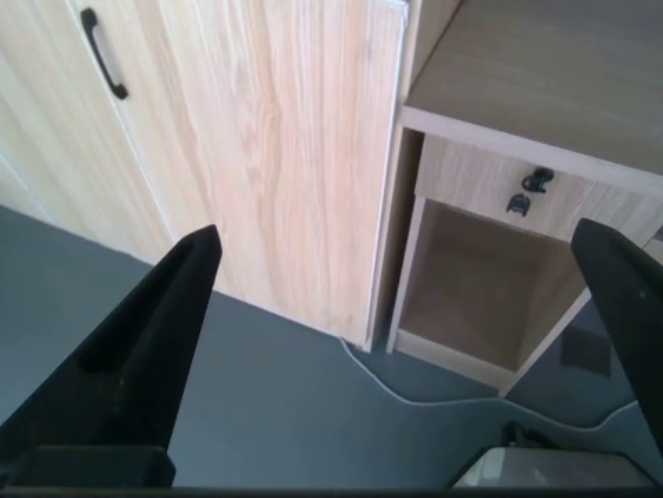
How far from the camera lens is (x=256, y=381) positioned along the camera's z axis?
1093mm

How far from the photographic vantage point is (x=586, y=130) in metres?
0.487

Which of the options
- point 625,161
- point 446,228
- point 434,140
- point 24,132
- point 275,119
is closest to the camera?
point 625,161

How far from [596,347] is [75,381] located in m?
1.233

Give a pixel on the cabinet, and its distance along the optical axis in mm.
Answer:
[268,139], 647 mm

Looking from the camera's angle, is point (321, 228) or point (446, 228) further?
point (446, 228)

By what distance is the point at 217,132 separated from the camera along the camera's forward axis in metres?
0.685

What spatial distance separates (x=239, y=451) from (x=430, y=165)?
0.769 metres

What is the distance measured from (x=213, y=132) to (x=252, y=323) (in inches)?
24.65

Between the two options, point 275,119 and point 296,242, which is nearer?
point 275,119

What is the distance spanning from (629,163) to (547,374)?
2.504 ft

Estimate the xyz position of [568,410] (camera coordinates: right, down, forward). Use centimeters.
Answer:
(55.4, 37.7, 102.2)

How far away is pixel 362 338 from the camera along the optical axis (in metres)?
1.004

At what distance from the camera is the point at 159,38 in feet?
1.968

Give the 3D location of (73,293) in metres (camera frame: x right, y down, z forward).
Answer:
(-0.713, 0.125, 1.270)

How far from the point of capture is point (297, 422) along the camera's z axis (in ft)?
3.377

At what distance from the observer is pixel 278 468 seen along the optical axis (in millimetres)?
970

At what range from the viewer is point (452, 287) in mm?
1065
